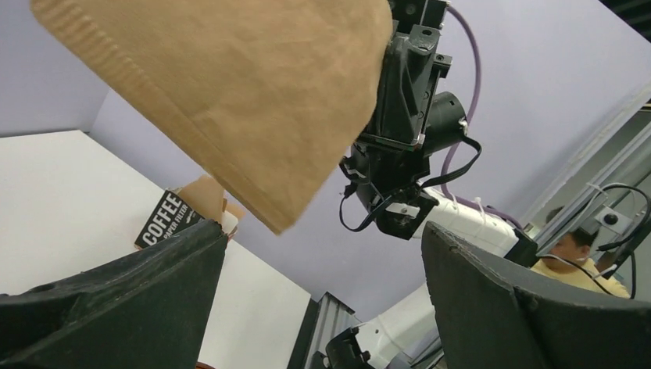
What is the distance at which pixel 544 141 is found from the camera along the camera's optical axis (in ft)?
2.58

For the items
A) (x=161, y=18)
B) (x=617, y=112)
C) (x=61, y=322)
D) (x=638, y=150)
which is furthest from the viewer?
(x=617, y=112)

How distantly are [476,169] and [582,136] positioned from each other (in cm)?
25.0

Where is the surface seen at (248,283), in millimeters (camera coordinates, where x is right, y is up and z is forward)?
(-169, -219, 749)

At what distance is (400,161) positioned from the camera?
0.34m

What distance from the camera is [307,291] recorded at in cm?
89.9

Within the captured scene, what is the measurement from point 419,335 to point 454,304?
1.547 feet

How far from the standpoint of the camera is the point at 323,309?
0.83 metres

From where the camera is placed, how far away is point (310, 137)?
13.1cm

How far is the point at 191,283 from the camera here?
114 mm

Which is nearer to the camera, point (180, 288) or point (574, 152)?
point (180, 288)

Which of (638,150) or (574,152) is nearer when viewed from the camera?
(638,150)

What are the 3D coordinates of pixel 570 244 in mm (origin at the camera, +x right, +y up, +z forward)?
(512, -125, 689)

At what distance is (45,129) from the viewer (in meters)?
0.75

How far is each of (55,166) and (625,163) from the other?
1.17 meters

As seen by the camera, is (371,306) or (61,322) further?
(371,306)

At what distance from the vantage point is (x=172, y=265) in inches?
4.01

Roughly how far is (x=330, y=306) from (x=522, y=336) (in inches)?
33.06

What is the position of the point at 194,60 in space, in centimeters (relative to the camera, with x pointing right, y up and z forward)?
(-3.6, 3.4, 9.4)

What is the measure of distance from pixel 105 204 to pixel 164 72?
716 mm

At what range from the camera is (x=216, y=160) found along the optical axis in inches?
4.28

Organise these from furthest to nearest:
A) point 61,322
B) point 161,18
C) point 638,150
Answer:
1. point 638,150
2. point 161,18
3. point 61,322

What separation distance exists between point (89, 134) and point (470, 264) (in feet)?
3.38
